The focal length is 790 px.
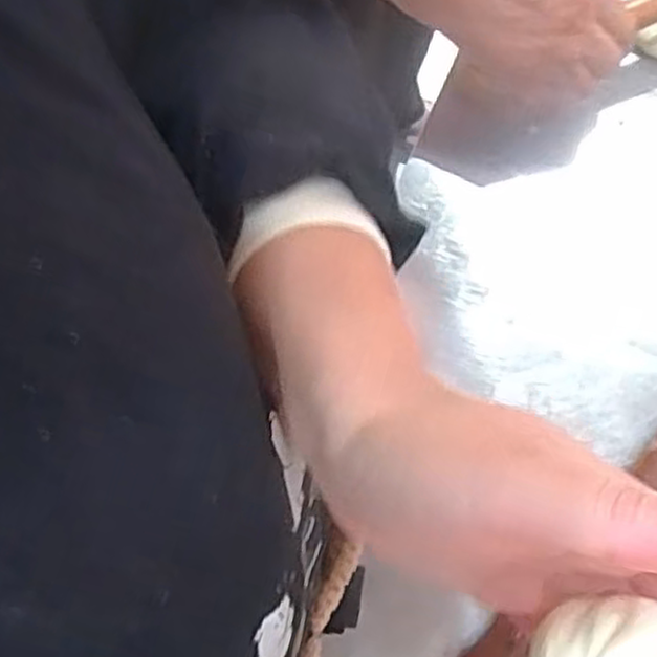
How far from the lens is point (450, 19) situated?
0.533 m

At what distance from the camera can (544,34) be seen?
52.4 centimetres

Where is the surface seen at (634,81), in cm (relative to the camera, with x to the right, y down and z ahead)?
(24.2, -19.4, 62.4)

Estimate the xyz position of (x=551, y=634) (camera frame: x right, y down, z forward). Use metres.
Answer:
(0.059, 0.081, 0.200)

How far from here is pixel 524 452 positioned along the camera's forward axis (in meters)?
0.192

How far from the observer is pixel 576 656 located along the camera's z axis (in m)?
0.194

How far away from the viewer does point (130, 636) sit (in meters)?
0.187

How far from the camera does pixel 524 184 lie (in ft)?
2.102

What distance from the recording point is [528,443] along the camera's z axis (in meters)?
0.193

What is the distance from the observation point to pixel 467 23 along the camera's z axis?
0.530 meters

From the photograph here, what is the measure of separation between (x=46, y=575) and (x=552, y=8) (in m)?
0.478

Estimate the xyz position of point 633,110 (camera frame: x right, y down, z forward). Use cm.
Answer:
(24.2, -17.1, 62.4)

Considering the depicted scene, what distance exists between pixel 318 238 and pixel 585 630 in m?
0.142

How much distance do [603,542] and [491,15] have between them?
1.431 ft

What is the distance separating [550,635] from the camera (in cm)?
20.0

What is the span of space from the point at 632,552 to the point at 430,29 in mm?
461

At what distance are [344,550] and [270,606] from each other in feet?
0.432
